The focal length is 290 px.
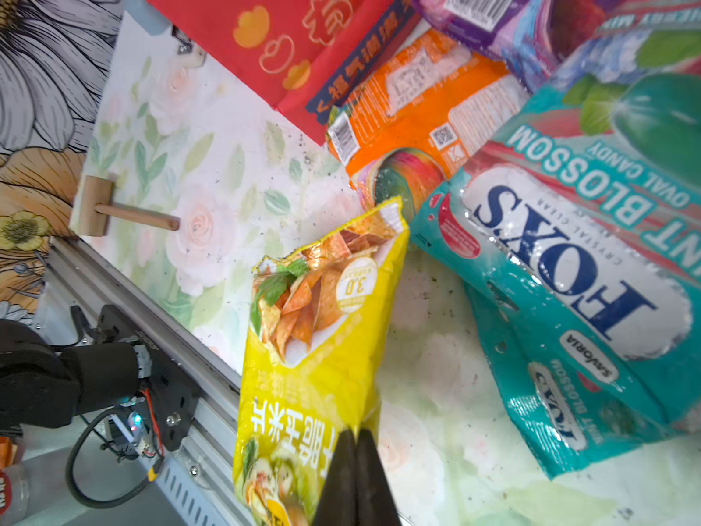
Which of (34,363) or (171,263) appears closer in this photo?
(34,363)

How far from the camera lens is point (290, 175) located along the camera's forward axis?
0.873 feet

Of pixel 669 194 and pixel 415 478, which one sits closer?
pixel 669 194

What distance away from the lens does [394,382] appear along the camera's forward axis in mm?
202

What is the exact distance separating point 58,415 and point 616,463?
401 millimetres

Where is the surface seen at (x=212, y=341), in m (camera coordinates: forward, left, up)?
(0.291, 0.137, -0.073)

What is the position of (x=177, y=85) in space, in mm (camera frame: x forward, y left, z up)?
(362, 204, 195)

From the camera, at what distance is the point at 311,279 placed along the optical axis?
128 mm

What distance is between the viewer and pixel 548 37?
6.04 inches

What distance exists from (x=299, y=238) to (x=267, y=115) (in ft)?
0.398

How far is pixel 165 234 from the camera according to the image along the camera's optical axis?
344 millimetres

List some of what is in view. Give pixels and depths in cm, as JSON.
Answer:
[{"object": "yellow packet", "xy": [315, 365], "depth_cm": 10.8}, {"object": "orange packet", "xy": [419, 105], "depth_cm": 17.9}, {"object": "teal packet", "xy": [579, 273], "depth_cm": 11.8}]

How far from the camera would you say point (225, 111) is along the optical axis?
31.5 cm

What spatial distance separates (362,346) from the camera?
0.305 feet

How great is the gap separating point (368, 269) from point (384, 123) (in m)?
0.119

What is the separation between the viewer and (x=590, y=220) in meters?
0.118

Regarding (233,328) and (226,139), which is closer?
(233,328)

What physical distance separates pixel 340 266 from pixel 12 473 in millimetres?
681
